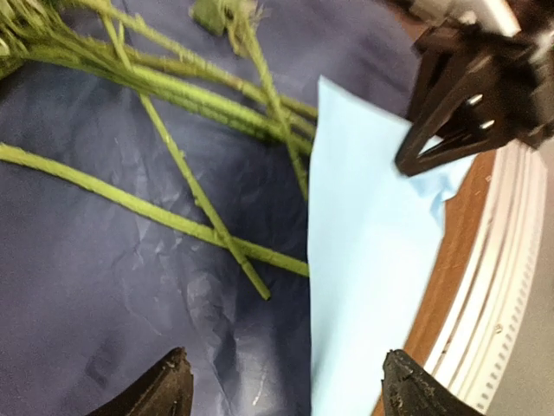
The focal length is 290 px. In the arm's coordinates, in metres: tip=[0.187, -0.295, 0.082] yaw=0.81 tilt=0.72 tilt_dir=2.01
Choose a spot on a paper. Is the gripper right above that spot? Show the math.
Paper: pixel (358, 316)
Going straight down, the gripper lands at: (251, 336)
Error right in the picture ~ 0.057 m
Error up in the picture ~ 0.011 m
Picture right, in the arm's axes = (cos(yaw), sin(yaw)) = (cos(0.81), sin(0.81)) = (0.689, 0.724)
Picture up, in the arm's axes = (-sin(yaw), cos(yaw)) = (-0.724, 0.689)
Move = error right * picture right + error up * picture up = 0.057 * (0.689, 0.724) + 0.011 * (-0.724, 0.689) = (0.031, 0.049) m
New position = tip + move = (0.187, -0.295) + (0.031, 0.049) = (0.218, -0.246) m
Distance to move = sqrt(0.031**2 + 0.049**2) = 0.058 m
Lined up (within 0.02 m)? 0.058 >= 0.02, so no
